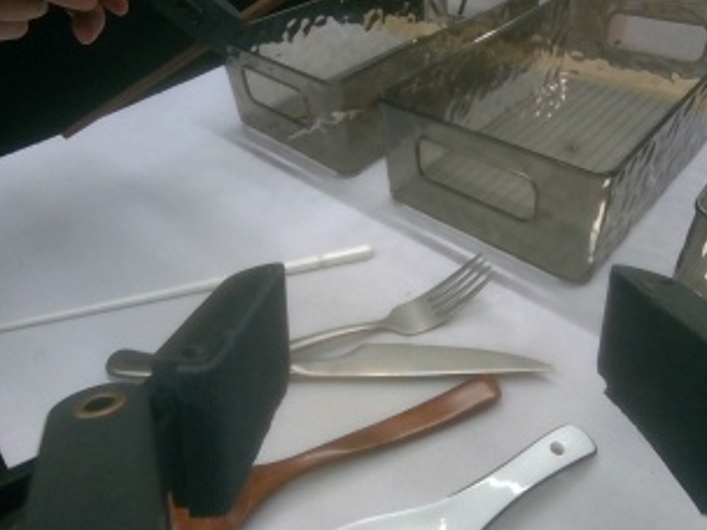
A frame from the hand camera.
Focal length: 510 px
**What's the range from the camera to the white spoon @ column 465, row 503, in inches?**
7.6 in

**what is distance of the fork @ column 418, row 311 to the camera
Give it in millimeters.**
280 mm

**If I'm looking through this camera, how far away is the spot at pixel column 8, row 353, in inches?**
12.1 in

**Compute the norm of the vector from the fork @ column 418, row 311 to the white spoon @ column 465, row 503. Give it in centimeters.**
11.0 cm

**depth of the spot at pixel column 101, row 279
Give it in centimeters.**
34.5 cm

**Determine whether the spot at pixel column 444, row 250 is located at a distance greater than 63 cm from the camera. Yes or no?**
no

